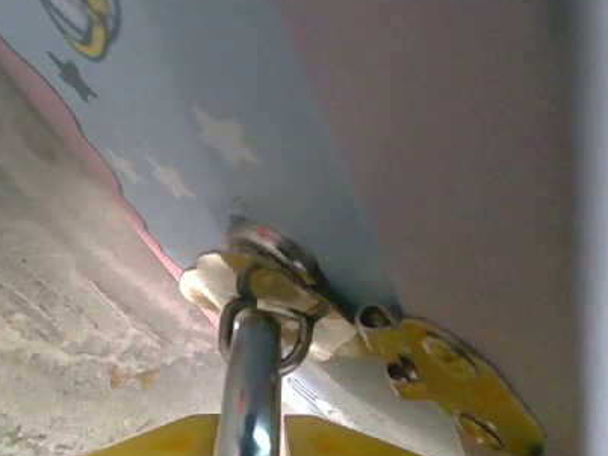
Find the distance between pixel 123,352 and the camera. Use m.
Approx. 0.109m.

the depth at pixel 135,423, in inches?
Approx. 4.6in.

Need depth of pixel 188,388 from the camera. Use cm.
Approx. 12.5cm.

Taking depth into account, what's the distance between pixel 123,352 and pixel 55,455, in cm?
Approx. 2.2cm.

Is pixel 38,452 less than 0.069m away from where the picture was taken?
No.

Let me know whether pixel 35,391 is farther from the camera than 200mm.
No.

